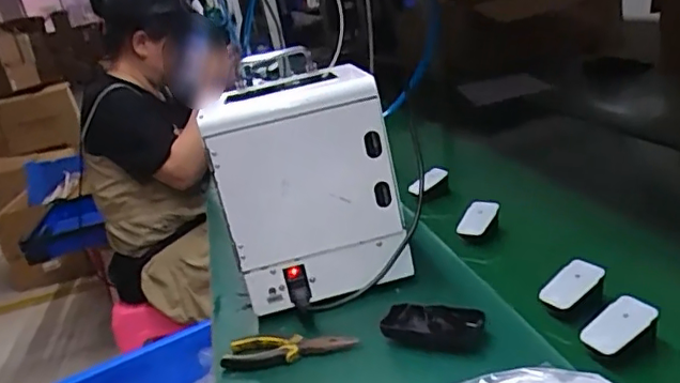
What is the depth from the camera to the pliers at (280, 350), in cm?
71.5
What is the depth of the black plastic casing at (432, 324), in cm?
68.9
